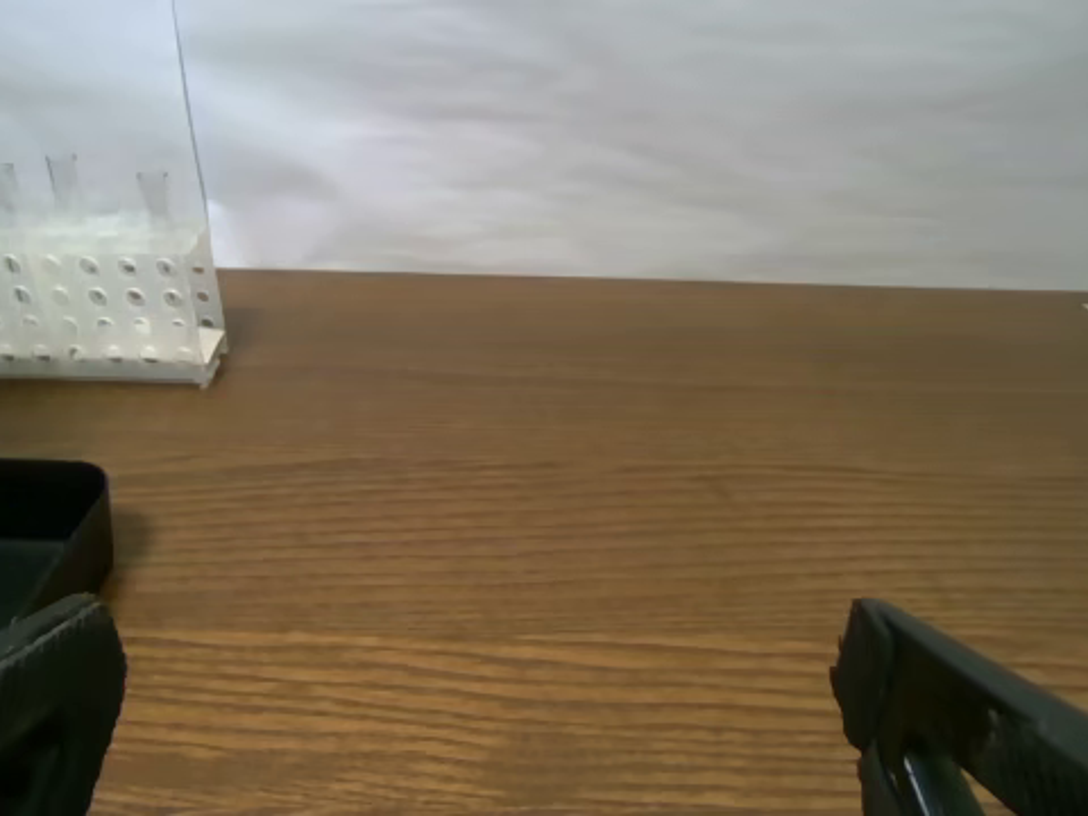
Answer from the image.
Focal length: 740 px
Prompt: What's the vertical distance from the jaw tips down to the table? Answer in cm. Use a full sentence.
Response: The fingertips are 17.1 cm off the table.

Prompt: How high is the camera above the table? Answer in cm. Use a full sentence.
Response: The lens's height over the table is 24.9 cm.

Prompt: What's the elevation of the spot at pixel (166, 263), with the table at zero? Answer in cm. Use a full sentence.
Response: Relative to the table, the height of the spot at pixel (166, 263) is 8.1 cm.

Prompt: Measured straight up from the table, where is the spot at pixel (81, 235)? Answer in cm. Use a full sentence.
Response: Relative to the table, the height of the spot at pixel (81, 235) is 9.0 cm.

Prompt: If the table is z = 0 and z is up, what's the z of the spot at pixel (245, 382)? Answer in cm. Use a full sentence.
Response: Relative to the table, the height of the spot at pixel (245, 382) is 0.0 cm.

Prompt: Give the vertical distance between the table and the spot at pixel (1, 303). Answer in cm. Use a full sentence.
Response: The spot at pixel (1, 303) is 5.4 cm above the table.

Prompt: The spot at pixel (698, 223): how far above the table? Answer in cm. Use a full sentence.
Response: Measured up from the table, the spot at pixel (698, 223) is at 4.9 cm.

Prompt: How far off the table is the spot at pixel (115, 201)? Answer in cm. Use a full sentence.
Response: Measured up from the table, the spot at pixel (115, 201) is at 5.3 cm.

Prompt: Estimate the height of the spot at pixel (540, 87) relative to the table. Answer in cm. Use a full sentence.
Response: The spot at pixel (540, 87) is 14.9 cm above the table.

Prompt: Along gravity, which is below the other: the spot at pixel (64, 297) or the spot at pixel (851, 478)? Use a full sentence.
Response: Of the spot at pixel (64, 297) and the spot at pixel (851, 478), the spot at pixel (851, 478) is lower.

